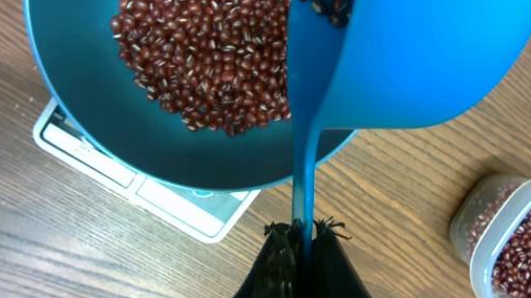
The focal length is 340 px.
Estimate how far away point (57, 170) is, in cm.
24.9
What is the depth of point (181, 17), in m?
0.196
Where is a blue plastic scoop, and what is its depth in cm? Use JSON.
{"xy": [397, 71], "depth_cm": 7.8}
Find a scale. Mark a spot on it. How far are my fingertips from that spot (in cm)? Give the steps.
Where the fingertips would meet: at (311, 243), depth ~ 9.5 cm
Scale: at (199, 212), depth ~ 25.5 cm
Forward = object depth - fingertip depth = 25.5 - 9.5 = 16.0 cm
Right of the fingertips ~ -8.4 cm
Down from the fingertips ~ 3.6 cm
Straight-line distance = sqrt(forward**2 + right**2 + down**2) = sqrt(16.0**2 + (-8.4)**2 + 3.6**2) = 18.4 cm
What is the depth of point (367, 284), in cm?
30.8
